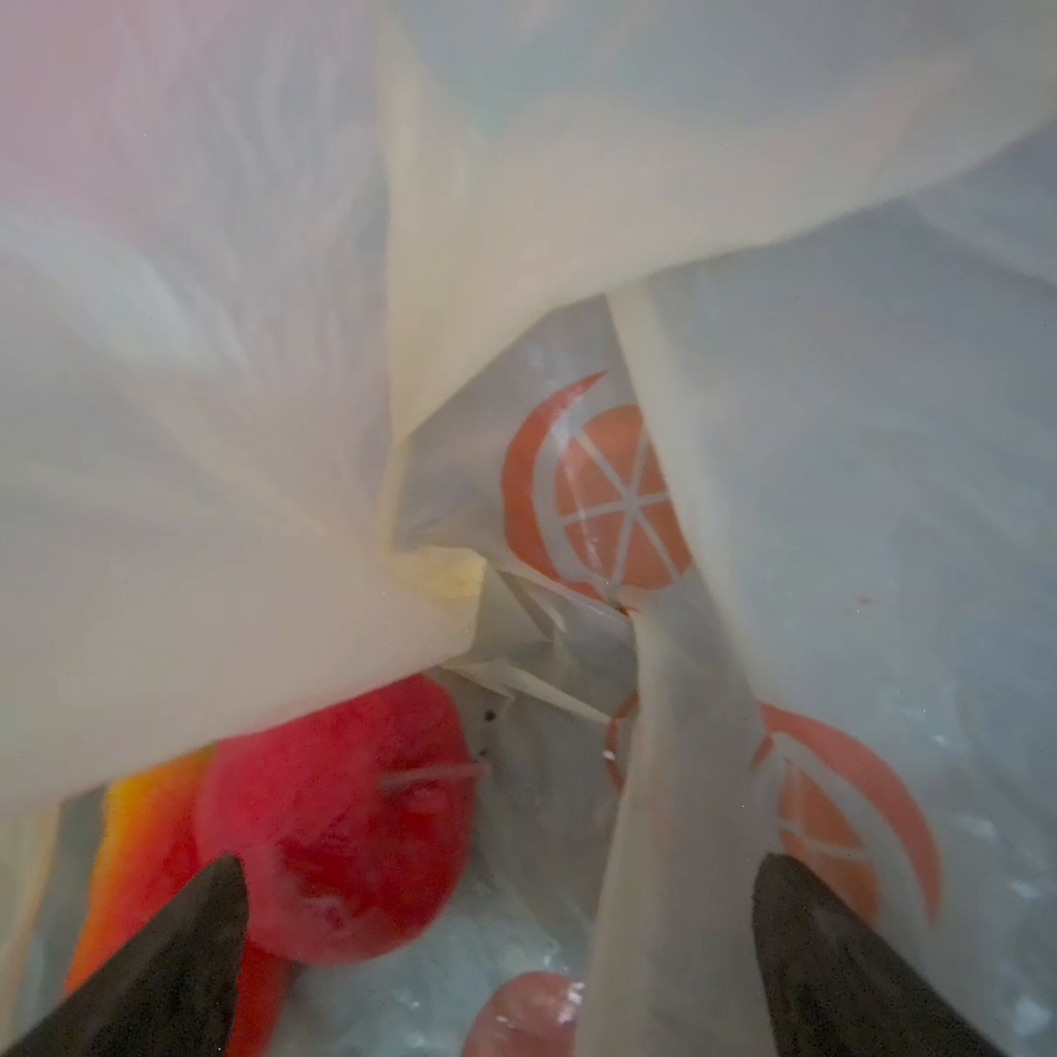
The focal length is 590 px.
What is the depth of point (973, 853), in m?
0.124
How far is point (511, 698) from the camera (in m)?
0.164
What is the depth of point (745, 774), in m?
0.141
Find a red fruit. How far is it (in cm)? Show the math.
Location: (526, 1022)
Endpoints: (478, 1014), (577, 1014)
Apparent size = 577 - 478 = 99 px
Physical size ≈ 2.3 cm
Depth = focal length · physical size / apparent size = 590 · 2.3 / 99 = 13.7 cm
